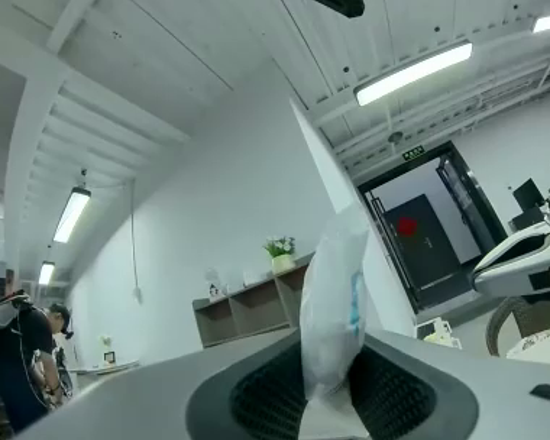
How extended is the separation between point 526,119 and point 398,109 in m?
2.835

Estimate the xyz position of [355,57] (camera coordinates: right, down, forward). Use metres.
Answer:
(0.688, -1.598, 1.730)

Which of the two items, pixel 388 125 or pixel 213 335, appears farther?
pixel 388 125

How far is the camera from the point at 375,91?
1.607 meters

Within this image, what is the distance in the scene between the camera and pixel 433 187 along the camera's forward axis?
11.562ft

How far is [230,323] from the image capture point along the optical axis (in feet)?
4.292

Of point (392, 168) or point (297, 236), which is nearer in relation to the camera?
point (297, 236)

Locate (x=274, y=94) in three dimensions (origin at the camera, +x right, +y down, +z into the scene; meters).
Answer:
(-0.040, -0.942, 1.550)

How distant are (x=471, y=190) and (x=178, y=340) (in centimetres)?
440.9

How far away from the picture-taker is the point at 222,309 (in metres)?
1.362

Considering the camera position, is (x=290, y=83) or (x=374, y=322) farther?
(x=290, y=83)

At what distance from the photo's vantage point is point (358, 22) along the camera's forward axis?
1.393m

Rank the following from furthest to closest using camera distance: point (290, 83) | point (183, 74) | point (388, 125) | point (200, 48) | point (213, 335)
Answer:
1. point (388, 125)
2. point (290, 83)
3. point (183, 74)
4. point (200, 48)
5. point (213, 335)

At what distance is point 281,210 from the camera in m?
1.275

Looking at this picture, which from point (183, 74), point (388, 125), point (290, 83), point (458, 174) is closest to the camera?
point (183, 74)

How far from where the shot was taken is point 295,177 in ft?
4.162

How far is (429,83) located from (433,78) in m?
0.078

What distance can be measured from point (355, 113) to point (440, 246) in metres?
2.944

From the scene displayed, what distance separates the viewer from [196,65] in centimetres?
159.8

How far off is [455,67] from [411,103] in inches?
29.23

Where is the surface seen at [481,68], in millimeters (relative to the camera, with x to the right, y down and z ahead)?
(2585, -2110, 1719)

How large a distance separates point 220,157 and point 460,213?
413.6 cm

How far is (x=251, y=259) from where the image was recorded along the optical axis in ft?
4.345
